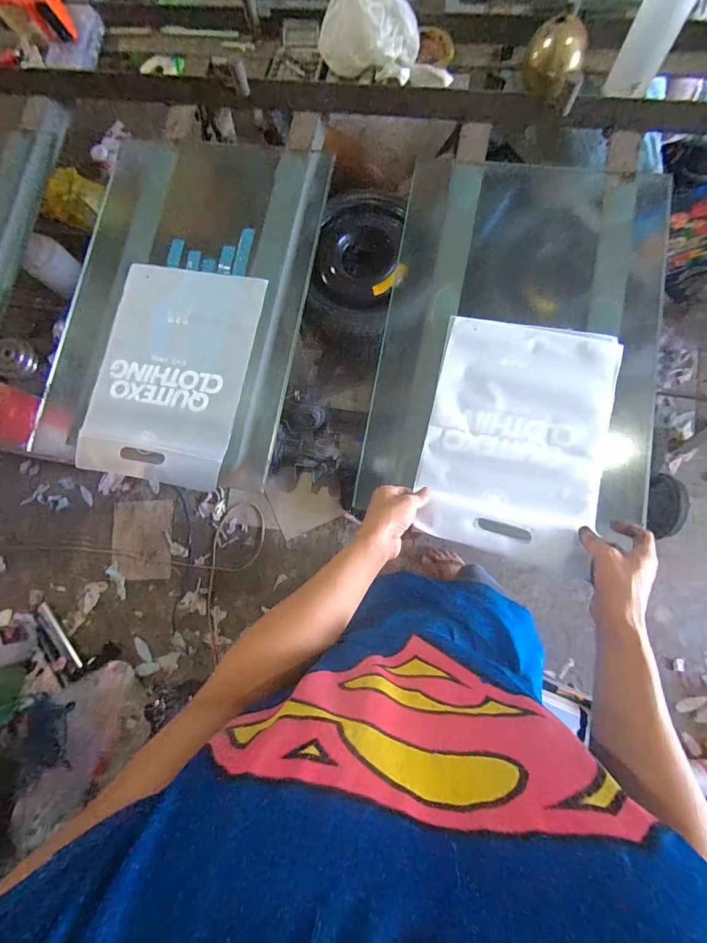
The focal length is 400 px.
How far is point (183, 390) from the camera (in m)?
0.643
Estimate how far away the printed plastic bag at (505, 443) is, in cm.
57.1
